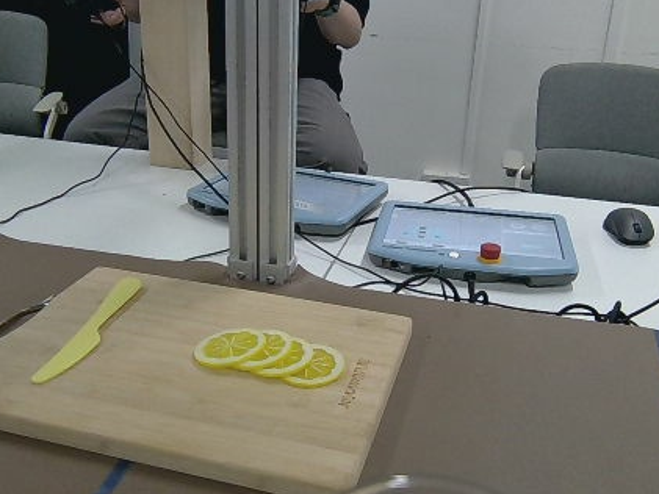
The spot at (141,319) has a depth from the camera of 65.6 cm.
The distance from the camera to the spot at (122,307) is 67.2 cm.
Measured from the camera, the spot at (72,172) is 139.6 cm away.
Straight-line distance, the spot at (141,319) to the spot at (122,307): 2.8 cm.
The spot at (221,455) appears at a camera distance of 49.3 cm.
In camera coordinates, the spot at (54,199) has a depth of 127.0 cm.
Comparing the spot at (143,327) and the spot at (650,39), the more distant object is the spot at (650,39).
